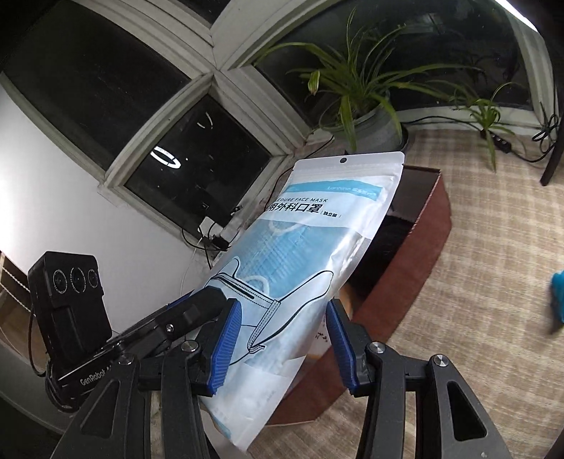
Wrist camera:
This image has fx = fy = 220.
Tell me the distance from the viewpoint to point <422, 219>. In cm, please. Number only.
17.3
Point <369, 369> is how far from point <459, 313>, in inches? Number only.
7.9
